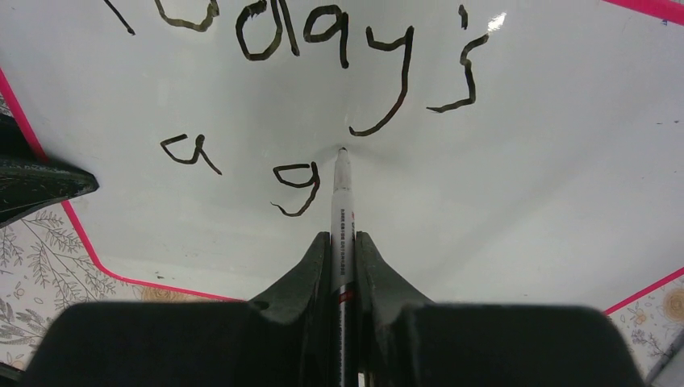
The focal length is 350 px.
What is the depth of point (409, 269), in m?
0.256
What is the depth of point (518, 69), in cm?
14.5
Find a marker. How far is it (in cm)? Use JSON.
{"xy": [343, 346], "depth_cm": 9.6}
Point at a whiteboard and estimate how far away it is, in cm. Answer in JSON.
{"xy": [519, 187], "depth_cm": 19.1}
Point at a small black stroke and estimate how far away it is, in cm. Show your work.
Pixel: (317, 36)
Edges: (304, 37), (348, 36)
Span in pixels = sqrt((348 - 304)^2 + (37 - 36)^2) = 44 px
True span: about 1.8 cm
Depth = focal length * true span / span in pixels = 350 * 1.8 / 44 = 14.3 cm
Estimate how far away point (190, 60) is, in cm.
15.3
